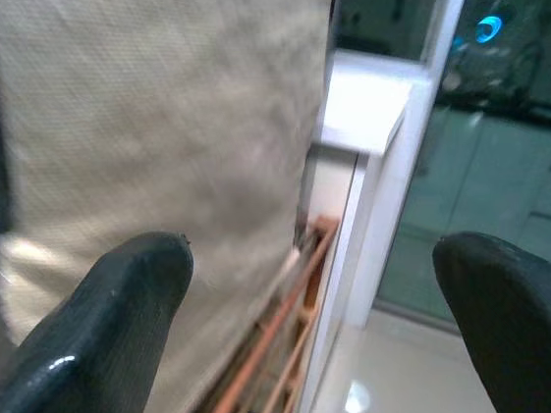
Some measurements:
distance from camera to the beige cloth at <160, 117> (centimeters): 18
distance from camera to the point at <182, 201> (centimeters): 21
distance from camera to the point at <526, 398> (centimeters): 7
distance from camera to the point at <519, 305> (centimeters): 7
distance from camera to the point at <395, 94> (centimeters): 95
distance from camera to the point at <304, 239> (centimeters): 60
